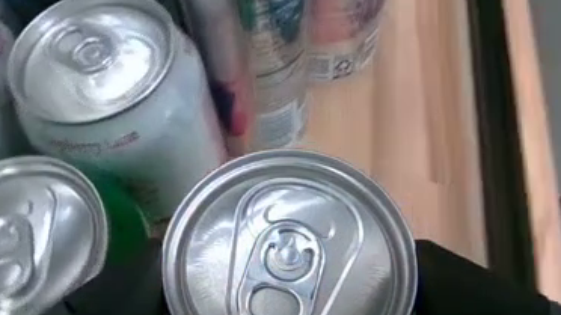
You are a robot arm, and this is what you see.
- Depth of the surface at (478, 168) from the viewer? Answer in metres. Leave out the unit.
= 0.313
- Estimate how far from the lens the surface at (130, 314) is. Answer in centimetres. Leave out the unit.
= 7.1
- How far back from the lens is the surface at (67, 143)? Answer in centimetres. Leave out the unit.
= 14.8
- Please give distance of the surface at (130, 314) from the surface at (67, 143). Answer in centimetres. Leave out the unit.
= 9.3
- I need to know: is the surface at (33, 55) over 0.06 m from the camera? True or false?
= true
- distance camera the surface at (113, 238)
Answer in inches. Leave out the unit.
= 4.9
